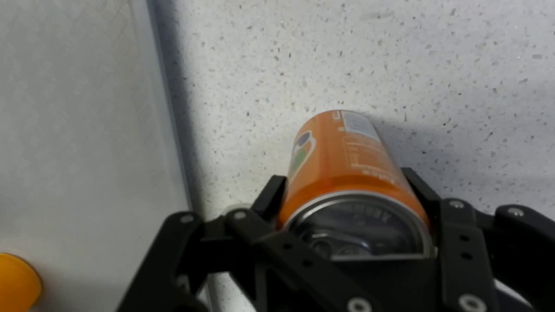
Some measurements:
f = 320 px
[request] Is the camera more than 3 cm away from the spot at pixel (422, 293)?
[reply] Yes
[request] Measure how far the spot at pixel (93, 287) and the spot at pixel (4, 181) are from each other. (in centimetres)
[reply] Around 11.6 cm
[request] Checking: how far is the spot at pixel (475, 59) from my camera right now? (in centimetres)
[reply] Around 17.9 cm
[request] From this vantage point, how far off is the spot at pixel (259, 50)? (in centimetres)
[reply] Around 19.2 cm
[request] I'm wondering how far the spot at pixel (322, 207) is from the spot at pixel (29, 179). (in centimetres)
[reply] Around 25.0 cm
